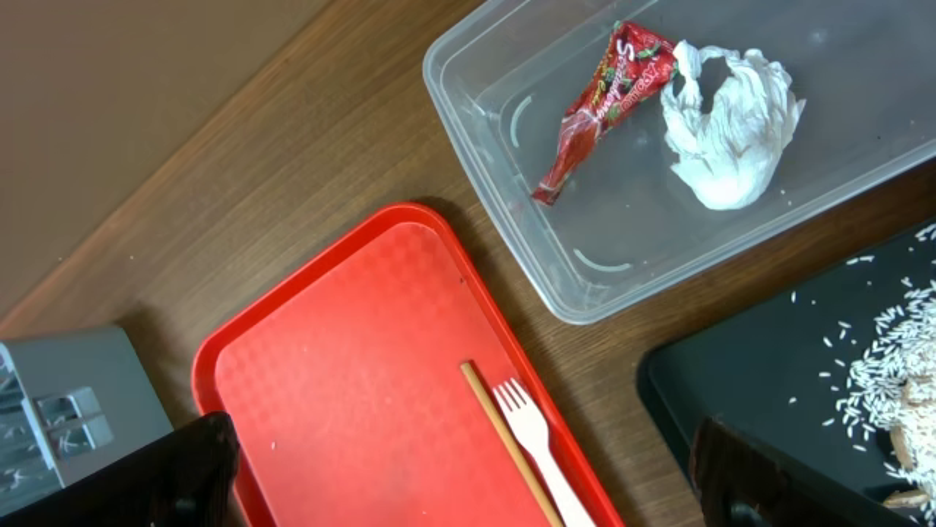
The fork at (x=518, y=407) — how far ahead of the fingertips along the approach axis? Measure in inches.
About 8.1 inches
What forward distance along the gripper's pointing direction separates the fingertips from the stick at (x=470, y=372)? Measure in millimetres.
About 229 millimetres
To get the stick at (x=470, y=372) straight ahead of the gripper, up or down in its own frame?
Down
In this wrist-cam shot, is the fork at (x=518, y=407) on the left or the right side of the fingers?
Right
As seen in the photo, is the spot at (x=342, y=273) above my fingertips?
Yes
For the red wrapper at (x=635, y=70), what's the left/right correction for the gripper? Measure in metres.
Right: 0.116 metres
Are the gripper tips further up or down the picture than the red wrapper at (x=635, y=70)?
Down
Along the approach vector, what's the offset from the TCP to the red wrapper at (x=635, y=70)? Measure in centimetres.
About 27.7 centimetres
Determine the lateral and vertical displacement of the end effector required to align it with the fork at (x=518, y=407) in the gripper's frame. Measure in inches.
Right: 1.6 inches / down: 6.8 inches
